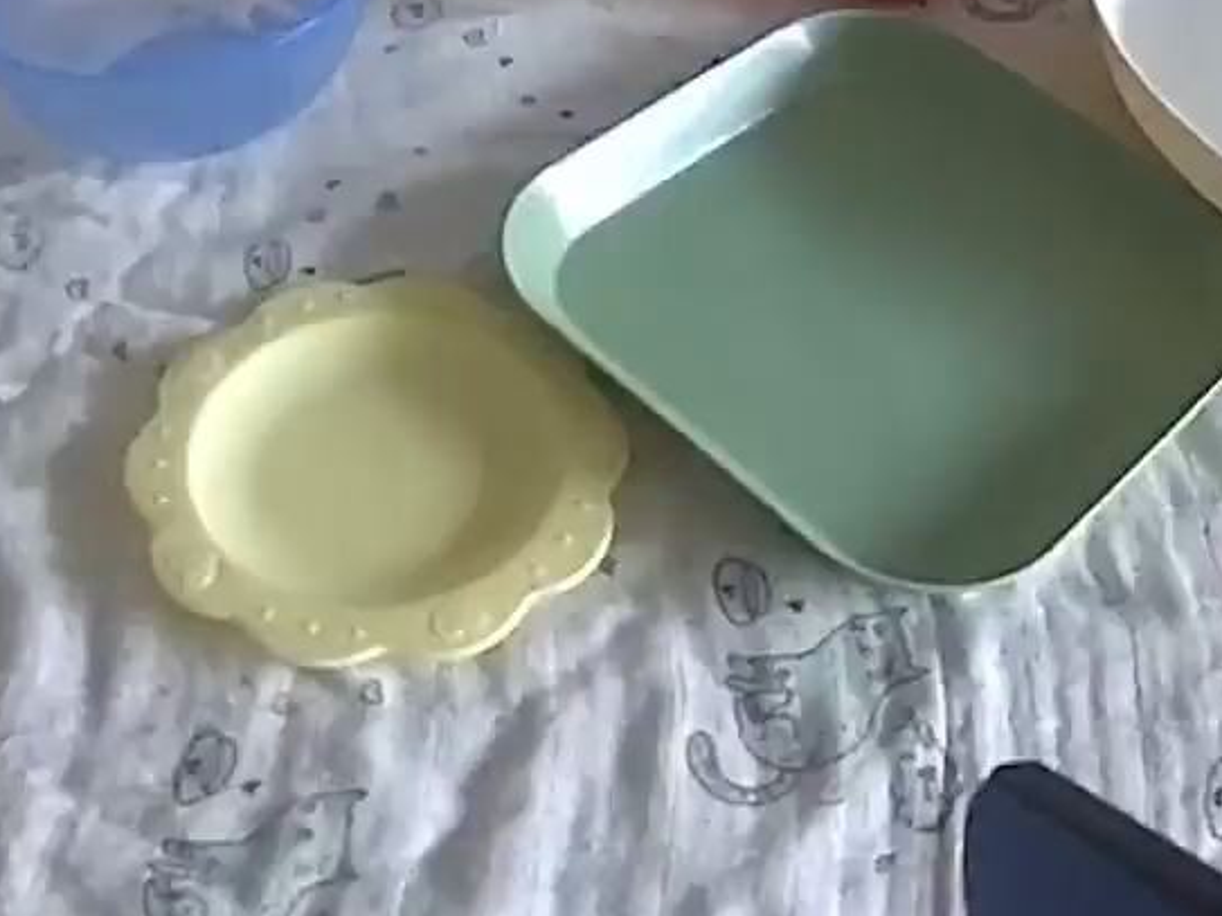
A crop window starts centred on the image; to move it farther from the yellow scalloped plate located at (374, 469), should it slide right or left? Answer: right
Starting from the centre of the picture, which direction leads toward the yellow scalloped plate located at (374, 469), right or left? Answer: left
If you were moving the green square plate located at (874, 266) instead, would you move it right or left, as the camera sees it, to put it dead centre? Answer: left
